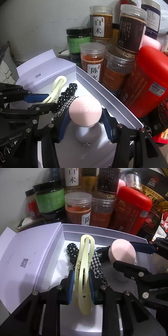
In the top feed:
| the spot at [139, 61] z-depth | 0.11 m |
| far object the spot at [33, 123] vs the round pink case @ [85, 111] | the round pink case @ [85, 111] |
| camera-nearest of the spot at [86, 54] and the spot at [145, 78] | the spot at [145, 78] |
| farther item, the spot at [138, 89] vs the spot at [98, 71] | the spot at [98, 71] |
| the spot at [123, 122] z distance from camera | 0.14 m |
